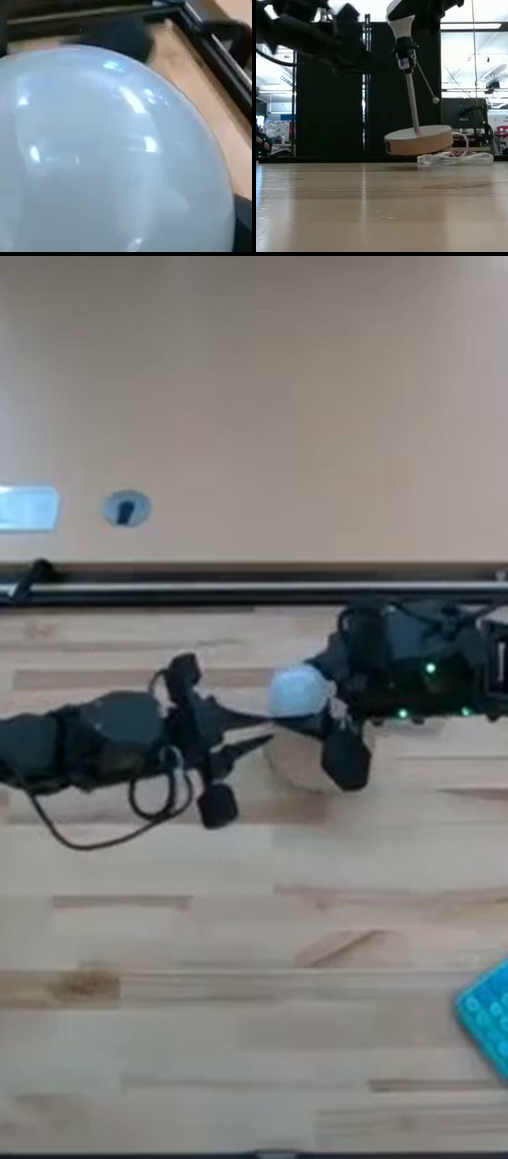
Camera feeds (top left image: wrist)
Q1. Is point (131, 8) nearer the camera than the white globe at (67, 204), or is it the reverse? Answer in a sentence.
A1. In this photo, of point (131, 8) and the white globe at (67, 204), the one closer to the camera is the white globe at (67, 204).

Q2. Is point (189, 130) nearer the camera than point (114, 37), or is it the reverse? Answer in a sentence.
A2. In this photo, of point (189, 130) and point (114, 37), the one closer to the camera is point (189, 130).

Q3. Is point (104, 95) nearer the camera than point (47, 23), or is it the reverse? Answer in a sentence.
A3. In this photo, of point (104, 95) and point (47, 23), the one closer to the camera is point (104, 95).

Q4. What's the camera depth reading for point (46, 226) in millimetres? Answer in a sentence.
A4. Relative to the camera, point (46, 226) sits at a depth of 66 millimetres.

